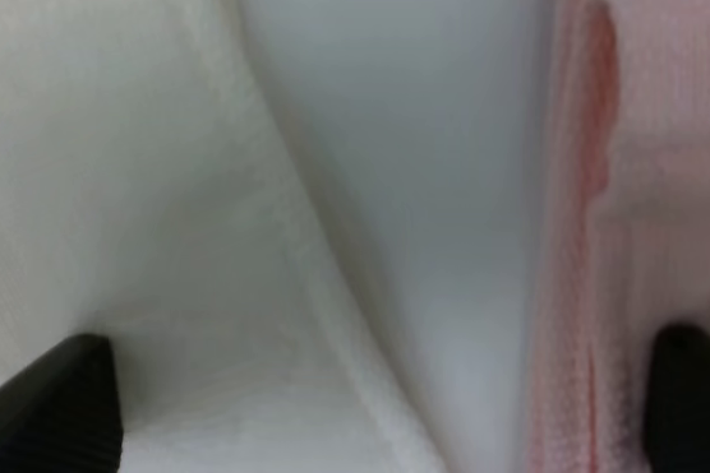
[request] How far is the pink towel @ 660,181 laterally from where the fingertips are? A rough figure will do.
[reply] right: 4 cm
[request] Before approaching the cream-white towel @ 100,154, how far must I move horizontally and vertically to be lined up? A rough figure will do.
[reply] left: 4 cm, up: 3 cm
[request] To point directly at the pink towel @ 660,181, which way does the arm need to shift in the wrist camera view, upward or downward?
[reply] up
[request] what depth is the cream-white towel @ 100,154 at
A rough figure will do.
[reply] 11 cm
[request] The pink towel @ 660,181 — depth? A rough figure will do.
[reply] 10 cm
